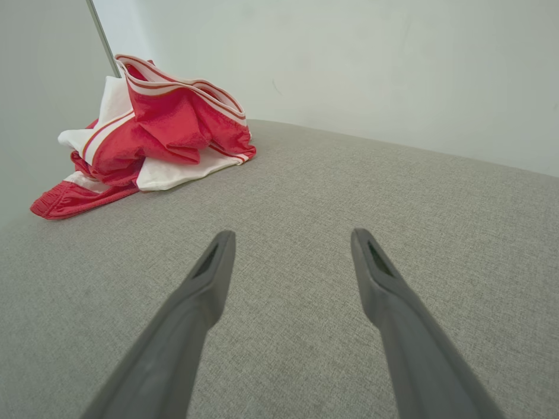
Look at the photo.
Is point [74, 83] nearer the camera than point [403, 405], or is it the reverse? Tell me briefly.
Point [403, 405] is closer to the camera.

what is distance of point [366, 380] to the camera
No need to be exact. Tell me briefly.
Maybe 14 cm.

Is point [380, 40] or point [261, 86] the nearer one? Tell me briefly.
Point [380, 40] is the nearer one.

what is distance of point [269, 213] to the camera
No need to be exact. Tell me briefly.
Looks like 28 cm.

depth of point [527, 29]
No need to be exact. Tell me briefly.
I'd estimate 37 cm.

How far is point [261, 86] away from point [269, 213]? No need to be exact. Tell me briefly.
About 59 cm, straight-line.

